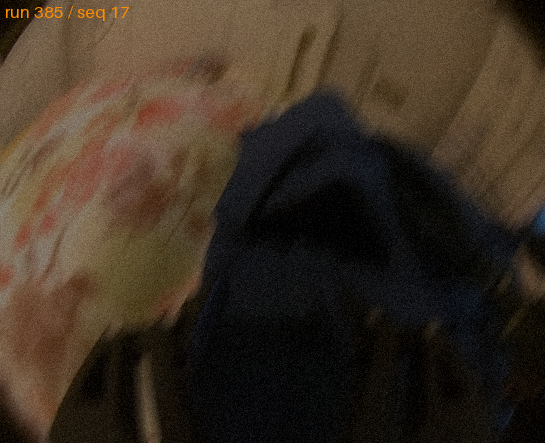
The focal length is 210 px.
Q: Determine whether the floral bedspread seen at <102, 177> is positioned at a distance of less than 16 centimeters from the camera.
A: Yes.
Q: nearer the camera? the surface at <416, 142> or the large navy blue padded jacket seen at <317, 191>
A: large navy blue padded jacket seen at <317, 191>
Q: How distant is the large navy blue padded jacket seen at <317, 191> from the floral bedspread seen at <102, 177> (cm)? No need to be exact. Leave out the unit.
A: 14
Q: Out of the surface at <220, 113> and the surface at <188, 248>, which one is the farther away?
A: surface at <220, 113>
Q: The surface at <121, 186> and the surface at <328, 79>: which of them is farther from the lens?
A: surface at <328, 79>
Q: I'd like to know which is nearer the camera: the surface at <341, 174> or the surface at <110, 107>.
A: surface at <341, 174>
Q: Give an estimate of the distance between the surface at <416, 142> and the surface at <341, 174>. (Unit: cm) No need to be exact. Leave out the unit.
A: 114
